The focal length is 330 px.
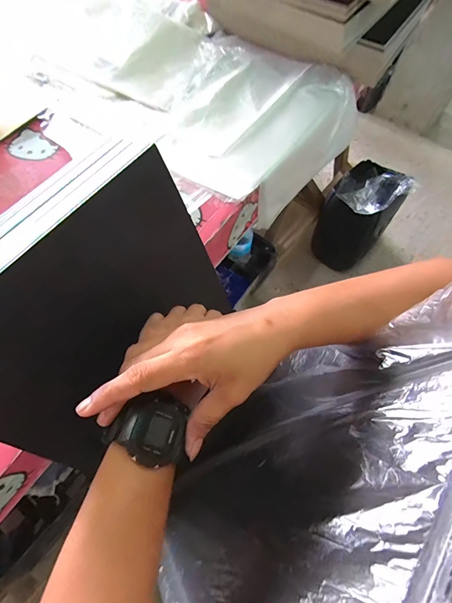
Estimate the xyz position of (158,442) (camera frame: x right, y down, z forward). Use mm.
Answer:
(-46, 96, 227)

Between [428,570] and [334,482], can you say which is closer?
[428,570]

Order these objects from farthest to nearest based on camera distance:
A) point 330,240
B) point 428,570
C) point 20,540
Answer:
point 330,240
point 20,540
point 428,570

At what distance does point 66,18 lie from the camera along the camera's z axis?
0.654 metres

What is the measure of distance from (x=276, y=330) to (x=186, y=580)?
0.215 m

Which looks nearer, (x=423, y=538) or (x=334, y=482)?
(x=423, y=538)

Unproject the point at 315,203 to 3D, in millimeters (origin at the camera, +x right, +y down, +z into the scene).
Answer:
(336, -368, 1253)

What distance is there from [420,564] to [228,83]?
69.7 cm

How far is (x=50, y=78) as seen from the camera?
1.974ft

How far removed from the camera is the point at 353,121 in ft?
2.145

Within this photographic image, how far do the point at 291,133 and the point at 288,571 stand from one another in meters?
0.592

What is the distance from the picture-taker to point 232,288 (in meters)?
1.031

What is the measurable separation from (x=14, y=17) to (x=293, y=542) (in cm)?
100.5

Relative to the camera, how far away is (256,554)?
228mm

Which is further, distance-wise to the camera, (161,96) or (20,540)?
(20,540)

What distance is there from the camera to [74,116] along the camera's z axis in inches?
22.08

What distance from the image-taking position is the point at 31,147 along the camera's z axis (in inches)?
21.03

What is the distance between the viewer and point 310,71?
0.615 metres

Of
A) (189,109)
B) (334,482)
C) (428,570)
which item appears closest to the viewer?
(428,570)

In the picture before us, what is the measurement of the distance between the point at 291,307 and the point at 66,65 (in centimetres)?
66.0

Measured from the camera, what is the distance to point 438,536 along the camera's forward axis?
16.3cm

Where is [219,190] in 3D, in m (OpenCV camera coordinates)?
(-0.009, -0.168, 0.502)

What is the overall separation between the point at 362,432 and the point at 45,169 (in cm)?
55.8
